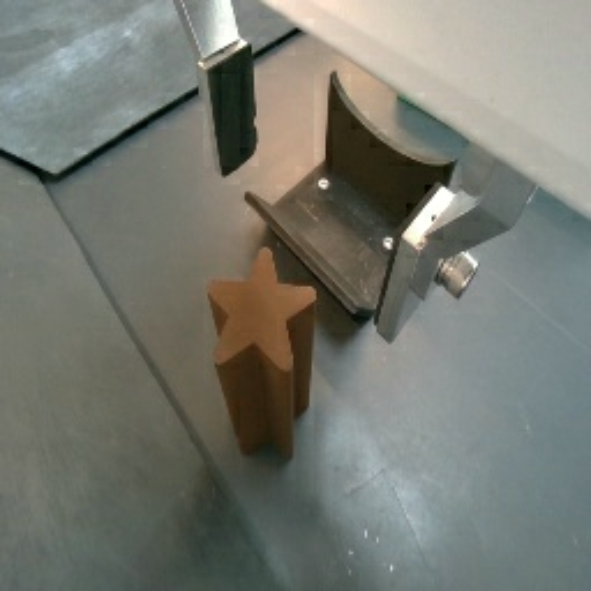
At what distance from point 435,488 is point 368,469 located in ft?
0.140

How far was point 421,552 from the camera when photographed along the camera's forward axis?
0.698ft

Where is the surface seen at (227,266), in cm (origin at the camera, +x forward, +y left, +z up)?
(30.9, 5.3, 1.8)

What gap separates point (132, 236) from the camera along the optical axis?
1.070ft

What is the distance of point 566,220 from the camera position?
0.327 metres

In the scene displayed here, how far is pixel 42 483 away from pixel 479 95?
7.96 inches

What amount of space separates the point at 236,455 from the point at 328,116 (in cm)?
22.9

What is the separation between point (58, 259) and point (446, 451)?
305 mm

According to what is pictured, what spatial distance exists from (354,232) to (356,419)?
0.125 m

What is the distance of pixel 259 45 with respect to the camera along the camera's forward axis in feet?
1.482

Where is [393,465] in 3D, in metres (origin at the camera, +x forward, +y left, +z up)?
(0.235, -0.069, -0.084)

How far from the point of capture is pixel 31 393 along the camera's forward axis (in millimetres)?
192

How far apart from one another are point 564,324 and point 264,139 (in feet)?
0.981

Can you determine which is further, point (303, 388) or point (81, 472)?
point (303, 388)

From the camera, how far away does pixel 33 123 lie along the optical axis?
34.7 centimetres

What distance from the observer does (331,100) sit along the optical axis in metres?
0.314

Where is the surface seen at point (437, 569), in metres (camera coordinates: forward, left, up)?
(0.209, -0.087, -0.120)

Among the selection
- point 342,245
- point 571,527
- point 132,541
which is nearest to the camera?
point 132,541

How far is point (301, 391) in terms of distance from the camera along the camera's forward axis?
228mm

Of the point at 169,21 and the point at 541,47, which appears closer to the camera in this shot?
the point at 541,47

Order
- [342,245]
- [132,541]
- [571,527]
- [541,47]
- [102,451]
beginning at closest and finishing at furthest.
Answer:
1. [541,47]
2. [132,541]
3. [102,451]
4. [571,527]
5. [342,245]

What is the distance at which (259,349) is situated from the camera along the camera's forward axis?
163mm

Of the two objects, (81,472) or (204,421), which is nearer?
(81,472)
